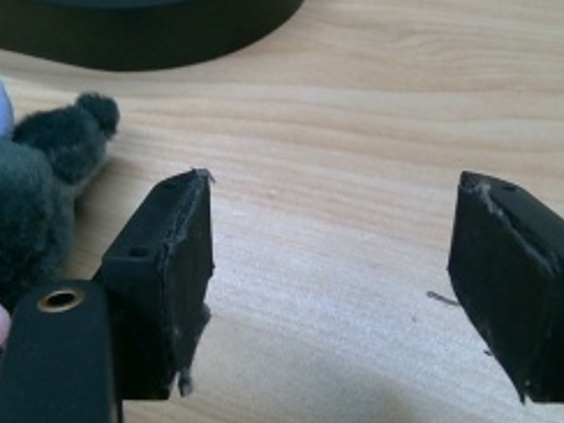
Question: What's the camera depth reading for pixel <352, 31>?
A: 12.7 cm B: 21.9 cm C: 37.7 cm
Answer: B

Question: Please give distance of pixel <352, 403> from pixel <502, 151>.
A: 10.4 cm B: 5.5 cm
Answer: A

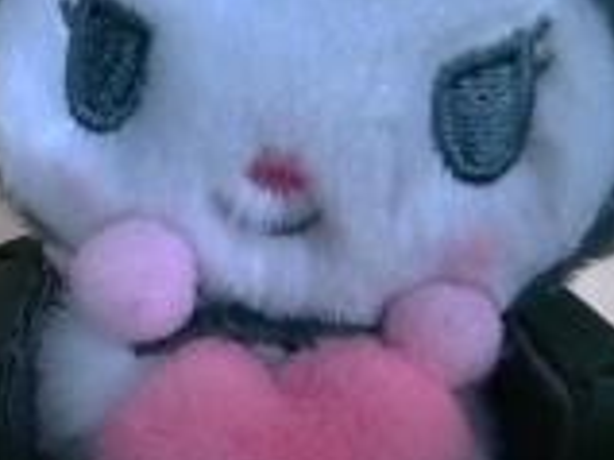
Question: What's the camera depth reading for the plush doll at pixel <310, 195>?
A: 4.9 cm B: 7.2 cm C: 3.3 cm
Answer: B

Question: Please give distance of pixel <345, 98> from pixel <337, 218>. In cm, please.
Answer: 1.0 cm

